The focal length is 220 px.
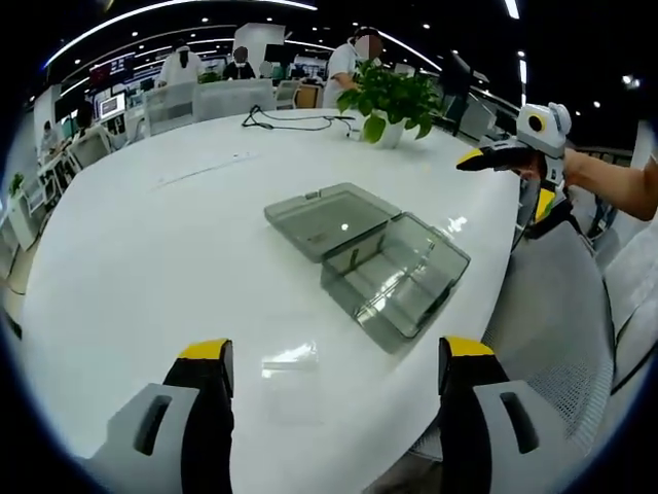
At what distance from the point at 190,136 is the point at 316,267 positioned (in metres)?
0.726

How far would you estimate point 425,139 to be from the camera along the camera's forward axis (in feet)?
3.163

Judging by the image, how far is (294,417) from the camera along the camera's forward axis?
0.134 metres

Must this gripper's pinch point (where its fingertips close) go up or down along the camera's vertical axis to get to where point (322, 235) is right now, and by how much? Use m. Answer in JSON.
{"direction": "up", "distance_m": 0.071}

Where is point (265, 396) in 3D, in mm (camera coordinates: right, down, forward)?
(-57, 126, 143)

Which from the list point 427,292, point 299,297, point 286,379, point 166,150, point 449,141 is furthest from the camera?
point 449,141

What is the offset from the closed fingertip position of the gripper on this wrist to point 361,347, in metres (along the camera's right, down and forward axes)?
(0.023, 0.039, 0.075)

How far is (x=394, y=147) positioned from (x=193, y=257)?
0.693 m

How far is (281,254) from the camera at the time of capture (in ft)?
0.855

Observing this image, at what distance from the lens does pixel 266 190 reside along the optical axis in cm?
36.1

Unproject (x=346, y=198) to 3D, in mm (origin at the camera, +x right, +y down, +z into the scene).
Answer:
(21, -76, 337)

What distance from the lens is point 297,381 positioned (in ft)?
0.520

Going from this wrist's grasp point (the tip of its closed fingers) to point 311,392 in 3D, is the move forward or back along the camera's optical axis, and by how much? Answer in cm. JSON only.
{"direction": "forward", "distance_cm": 3.7}

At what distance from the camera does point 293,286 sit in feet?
0.755

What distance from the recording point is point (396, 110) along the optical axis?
0.552 meters

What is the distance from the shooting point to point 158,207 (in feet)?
0.944

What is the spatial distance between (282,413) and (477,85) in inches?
247.29

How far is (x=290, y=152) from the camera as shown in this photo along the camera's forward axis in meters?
0.507

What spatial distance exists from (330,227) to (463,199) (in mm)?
417

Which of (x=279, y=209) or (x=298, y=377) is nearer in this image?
(x=298, y=377)

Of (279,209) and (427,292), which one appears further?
(279,209)

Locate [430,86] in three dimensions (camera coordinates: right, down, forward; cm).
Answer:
(31.3, -51.4, 51.0)

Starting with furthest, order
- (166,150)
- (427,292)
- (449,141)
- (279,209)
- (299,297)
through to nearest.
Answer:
(449,141), (166,150), (279,209), (427,292), (299,297)

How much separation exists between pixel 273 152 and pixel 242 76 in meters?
3.601

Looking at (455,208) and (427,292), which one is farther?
(455,208)

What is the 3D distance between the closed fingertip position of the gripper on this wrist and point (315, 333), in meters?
0.086

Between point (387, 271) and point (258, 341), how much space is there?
172 millimetres
